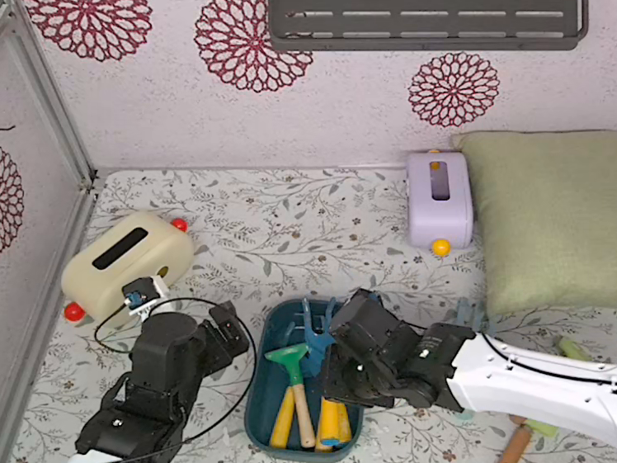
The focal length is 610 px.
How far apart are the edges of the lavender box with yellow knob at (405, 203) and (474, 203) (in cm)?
11.9
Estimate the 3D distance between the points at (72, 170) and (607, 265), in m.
1.014
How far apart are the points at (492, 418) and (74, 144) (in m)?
0.920
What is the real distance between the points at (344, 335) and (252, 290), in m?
0.424
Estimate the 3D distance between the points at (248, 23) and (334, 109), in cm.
23.2
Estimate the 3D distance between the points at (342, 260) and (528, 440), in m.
0.428
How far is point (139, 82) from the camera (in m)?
1.116
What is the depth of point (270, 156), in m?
1.263
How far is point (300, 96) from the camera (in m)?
1.154
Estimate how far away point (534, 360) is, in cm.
55.8
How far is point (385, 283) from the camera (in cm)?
107.0
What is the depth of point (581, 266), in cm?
95.1
